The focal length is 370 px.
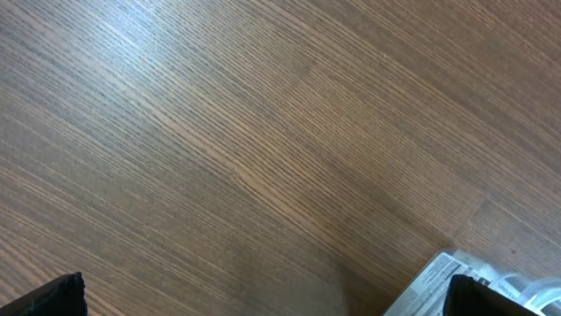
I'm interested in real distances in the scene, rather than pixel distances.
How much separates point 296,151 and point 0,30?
0.209 m

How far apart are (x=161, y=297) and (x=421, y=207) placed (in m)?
0.197

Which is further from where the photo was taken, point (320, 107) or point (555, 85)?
point (555, 85)

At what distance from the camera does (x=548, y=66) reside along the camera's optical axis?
28.1cm

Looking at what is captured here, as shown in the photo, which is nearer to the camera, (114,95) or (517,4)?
(114,95)

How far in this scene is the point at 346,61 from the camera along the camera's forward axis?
263mm

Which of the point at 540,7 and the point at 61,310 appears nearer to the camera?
the point at 61,310

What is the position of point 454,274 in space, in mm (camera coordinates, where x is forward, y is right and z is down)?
(255, 118, 79)

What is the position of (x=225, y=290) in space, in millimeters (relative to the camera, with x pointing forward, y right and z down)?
(263, -39, 94)

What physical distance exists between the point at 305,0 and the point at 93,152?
0.177 m

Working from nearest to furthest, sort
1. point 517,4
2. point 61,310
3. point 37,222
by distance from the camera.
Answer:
point 61,310 → point 37,222 → point 517,4

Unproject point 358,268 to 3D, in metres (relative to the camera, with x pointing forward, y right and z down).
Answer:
(0.274, 0.057, 0.081)

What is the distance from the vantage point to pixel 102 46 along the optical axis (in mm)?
242

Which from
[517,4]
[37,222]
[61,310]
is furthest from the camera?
[517,4]

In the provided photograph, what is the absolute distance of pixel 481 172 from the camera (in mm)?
280

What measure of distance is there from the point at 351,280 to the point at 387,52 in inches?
6.55

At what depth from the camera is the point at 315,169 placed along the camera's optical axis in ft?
0.869

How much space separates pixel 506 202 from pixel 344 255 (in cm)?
13.0

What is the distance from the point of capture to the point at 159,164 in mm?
252

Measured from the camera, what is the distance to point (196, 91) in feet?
0.825

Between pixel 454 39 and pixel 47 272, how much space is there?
0.329 m

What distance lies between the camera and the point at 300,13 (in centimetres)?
25.7

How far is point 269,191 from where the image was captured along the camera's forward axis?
0.262 metres
